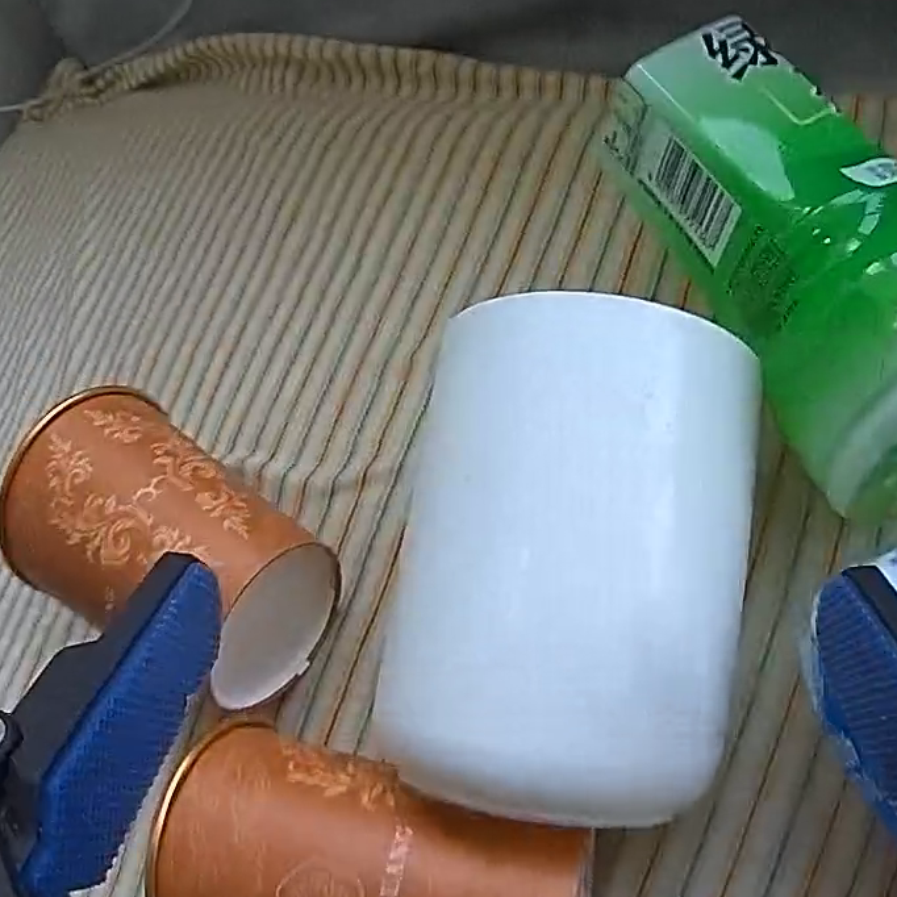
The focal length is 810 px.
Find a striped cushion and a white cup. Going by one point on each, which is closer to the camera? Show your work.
Striped cushion: at (253, 232), depth ≈ 30.3 cm
White cup: at (559, 647), depth ≈ 12.8 cm
Depths: 12.8 < 30.3
Closer to the camera: white cup
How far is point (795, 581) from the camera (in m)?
0.18
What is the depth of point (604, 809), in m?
0.12
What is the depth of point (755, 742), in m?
0.17
